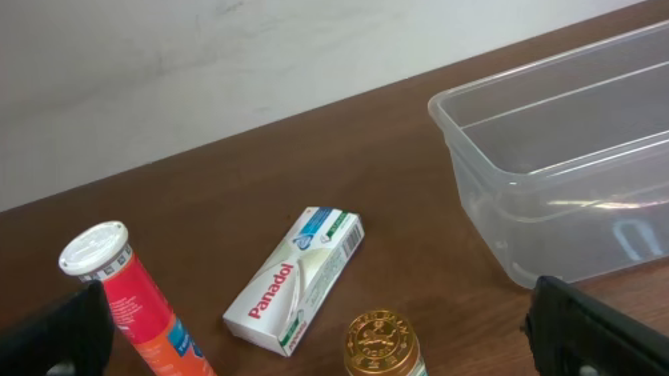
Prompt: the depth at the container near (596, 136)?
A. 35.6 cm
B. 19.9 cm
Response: A

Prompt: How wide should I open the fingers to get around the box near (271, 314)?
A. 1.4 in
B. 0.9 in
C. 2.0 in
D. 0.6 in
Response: C

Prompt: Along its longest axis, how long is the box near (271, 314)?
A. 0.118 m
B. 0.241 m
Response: A

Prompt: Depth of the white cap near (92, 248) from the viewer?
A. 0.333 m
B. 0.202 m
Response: B

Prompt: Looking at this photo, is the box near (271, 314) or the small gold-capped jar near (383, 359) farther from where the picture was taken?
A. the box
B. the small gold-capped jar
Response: A

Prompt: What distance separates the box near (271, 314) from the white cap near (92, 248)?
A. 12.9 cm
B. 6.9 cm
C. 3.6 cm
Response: A

